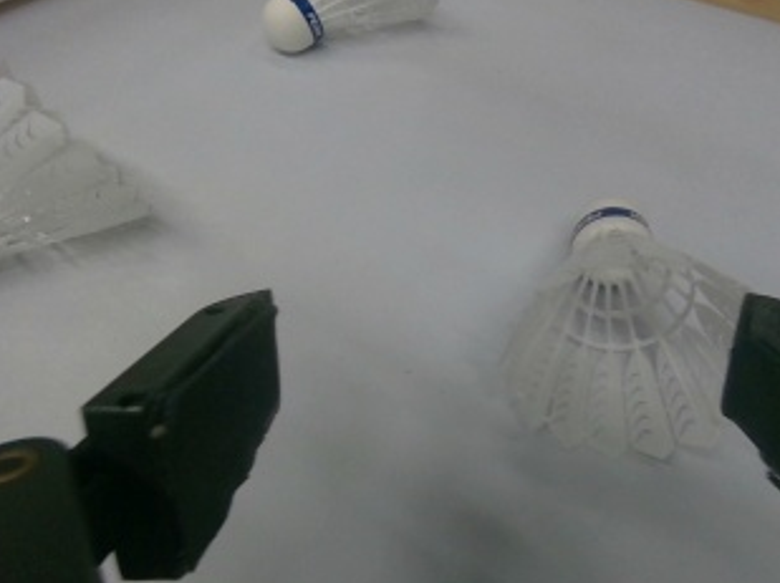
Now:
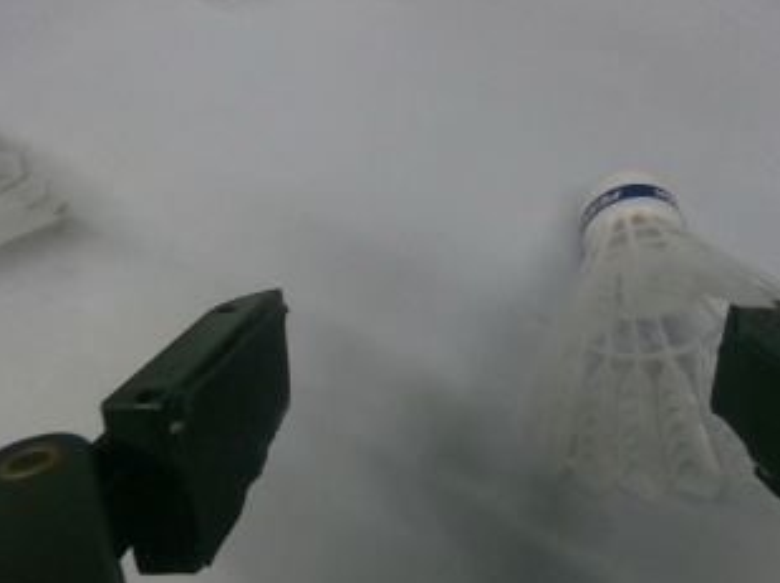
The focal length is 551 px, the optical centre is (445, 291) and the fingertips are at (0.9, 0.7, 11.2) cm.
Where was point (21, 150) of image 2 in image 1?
[118, 164]
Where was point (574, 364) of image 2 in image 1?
[555, 344]
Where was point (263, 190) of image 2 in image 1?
[309, 205]
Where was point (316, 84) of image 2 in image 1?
[358, 129]
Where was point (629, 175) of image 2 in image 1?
[610, 201]
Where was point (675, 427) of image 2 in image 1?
[638, 402]
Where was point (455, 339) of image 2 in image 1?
[458, 324]
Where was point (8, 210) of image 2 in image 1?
[104, 207]
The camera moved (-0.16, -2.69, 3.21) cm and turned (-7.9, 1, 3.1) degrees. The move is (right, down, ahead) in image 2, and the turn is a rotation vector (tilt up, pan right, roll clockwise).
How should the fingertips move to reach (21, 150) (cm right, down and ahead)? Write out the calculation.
In image 1: (118, 164)
Lens distortion: small
Without the rotation = (118, 164) rotated by (7.9, -1, -3.1) degrees = (82, 98)
Disparity in x = 82 - 21 = 61 px
Pixels from centre = 82 - 445 = -363 px
Depth = (focal length × move right - pixels from centre × move ahead) / disparity = (551 × (-0.16) - (-363) × 3.21) / 61 = (-88.16 - (-1165.23)) / 61 = 1077.07 / 61 = 17.7 cm
Right of the camera ≈ -13.8 cm
Down from the camera ≈ -4.6 cm
From the fingertips = (right, down, depth) - fingertips = (-13.8, -4.6, 17.7) - (0.9, 0.7, 11.2) = (-14.7, -5.3, 6.5) cm
Between the fingers? no
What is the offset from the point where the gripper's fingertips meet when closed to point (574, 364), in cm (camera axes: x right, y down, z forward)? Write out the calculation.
In image 1: (555, 344)
Lens distortion: small
Without the rotation = (555, 344) rotated by (7.9, -1, -3.1) degrees = (545, 262)
Disparity in y = 262 - 364 = -102 px
Pixels from centre = 262 - 291 = -29 px
Depth = (focal length × move down - pixels from centre × move ahead) / disparity = (551 × (-2.69) - (-29) × 3.21) / (-102) = (-1482.19 - (-93.09)) / (-102) = -1389.1 / (-102) = 13.6 cm
Right of the camera = (x - centre x) × depth / focal length = (574 - 445) × 13.6 / 551 = 3.2 cm
Down from the camera = (y - centre y) × depth / focal length = (364 - 291) × 13.6 / 551 = 1.8 cm
From the fingertips = (right, down, depth) - fingertips = (3.2, 1.8, 13.6) - (0.9, 0.7, 11.2) = (2.3, 1.1, 2.4) cm
Between the fingers? no
